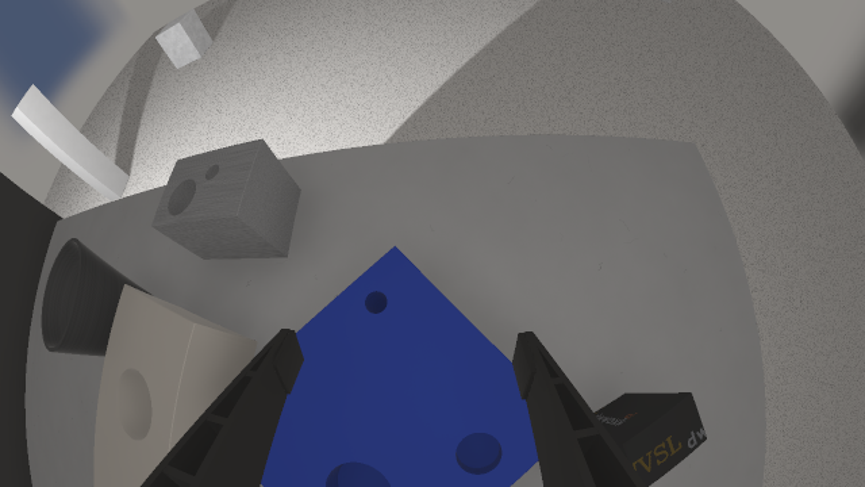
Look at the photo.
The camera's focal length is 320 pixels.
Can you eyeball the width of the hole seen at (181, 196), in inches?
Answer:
1.1
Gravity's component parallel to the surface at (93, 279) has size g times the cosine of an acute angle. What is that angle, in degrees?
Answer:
8
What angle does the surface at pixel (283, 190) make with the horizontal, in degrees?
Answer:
90
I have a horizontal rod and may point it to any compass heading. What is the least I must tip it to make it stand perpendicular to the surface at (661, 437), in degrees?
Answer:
90
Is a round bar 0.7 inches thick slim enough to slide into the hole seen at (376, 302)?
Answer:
no
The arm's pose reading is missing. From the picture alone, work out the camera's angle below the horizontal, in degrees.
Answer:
66
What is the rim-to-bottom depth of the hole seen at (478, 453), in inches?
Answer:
0.5
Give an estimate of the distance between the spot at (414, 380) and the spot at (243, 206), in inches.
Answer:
5.2
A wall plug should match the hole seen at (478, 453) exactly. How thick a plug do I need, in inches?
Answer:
0.8
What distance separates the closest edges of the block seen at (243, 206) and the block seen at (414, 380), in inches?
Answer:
2.6
